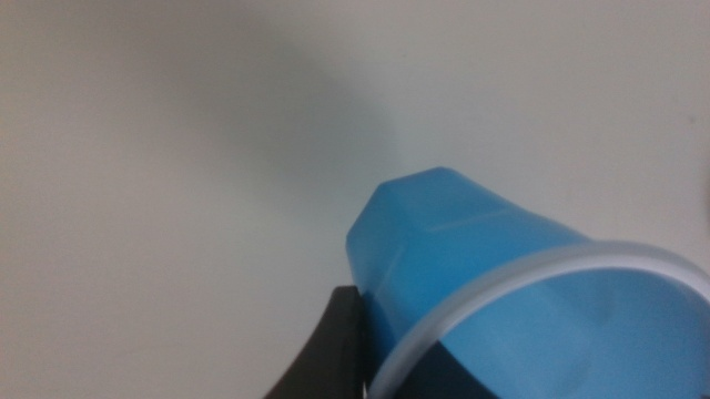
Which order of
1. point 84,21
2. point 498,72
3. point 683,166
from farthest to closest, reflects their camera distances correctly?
point 683,166, point 498,72, point 84,21

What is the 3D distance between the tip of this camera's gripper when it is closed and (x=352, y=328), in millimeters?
25

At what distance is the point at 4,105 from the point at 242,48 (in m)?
0.07

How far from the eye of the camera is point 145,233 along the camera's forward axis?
0.17m

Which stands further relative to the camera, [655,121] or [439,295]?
[655,121]

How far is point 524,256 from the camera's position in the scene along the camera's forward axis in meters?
0.18

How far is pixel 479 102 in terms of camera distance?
7.02 inches

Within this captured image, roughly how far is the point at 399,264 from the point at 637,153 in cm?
10.8

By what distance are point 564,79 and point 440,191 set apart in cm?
6.0

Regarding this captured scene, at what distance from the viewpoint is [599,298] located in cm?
18.2

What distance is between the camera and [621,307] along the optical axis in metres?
0.19

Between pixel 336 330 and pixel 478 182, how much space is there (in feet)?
0.36

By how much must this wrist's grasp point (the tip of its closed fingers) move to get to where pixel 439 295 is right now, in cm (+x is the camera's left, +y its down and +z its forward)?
(-2.1, 0.0, 3.6)

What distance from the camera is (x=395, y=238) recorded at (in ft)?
0.54

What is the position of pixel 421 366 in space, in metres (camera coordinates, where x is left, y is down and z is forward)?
(-0.010, 0.027, 0.081)

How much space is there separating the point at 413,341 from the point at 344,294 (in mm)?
26

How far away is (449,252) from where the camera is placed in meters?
0.16

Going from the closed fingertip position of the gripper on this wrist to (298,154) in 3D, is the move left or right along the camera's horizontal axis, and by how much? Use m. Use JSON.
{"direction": "left", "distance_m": 0.025}

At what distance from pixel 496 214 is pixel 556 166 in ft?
0.10

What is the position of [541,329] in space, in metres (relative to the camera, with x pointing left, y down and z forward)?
(-0.057, 0.040, 0.159)

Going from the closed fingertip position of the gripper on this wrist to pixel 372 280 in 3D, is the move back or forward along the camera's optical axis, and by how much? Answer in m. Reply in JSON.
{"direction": "forward", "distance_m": 0.044}

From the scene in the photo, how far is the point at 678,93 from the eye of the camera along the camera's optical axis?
0.628 feet

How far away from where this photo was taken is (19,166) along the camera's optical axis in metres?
0.16

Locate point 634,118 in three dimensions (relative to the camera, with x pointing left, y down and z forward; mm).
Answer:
(-103, -32, 191)

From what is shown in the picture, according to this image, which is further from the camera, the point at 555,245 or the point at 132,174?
the point at 555,245

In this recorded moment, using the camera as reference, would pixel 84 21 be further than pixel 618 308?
No

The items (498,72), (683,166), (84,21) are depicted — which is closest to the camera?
(84,21)
